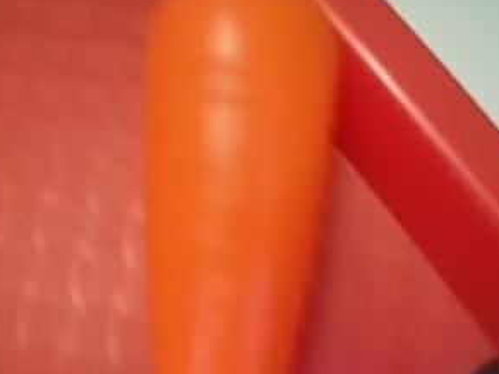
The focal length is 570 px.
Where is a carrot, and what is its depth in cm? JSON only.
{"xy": [240, 43], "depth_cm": 8.1}
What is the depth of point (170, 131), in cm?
8.2
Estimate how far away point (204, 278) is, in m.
0.079
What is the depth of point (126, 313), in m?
0.098
